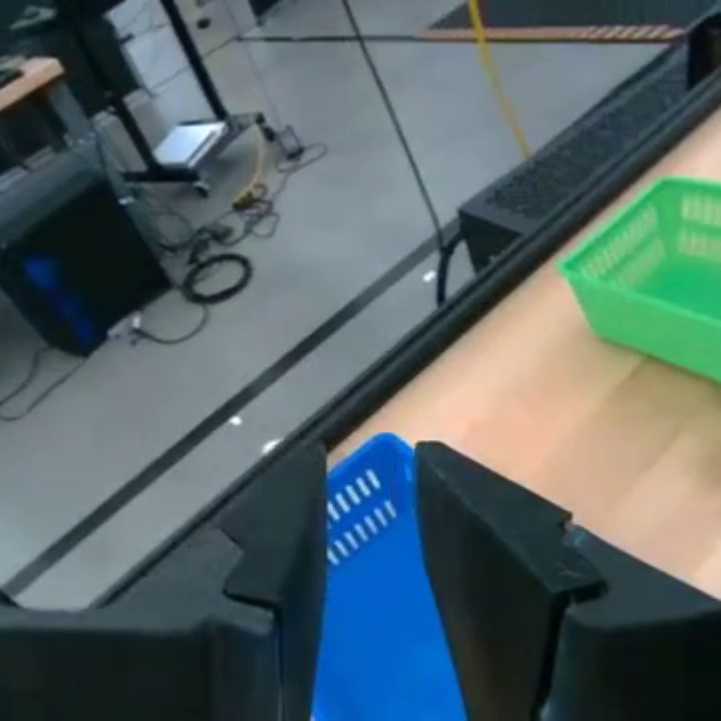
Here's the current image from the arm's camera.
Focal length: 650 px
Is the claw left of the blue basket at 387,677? yes
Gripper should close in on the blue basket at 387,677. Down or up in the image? down
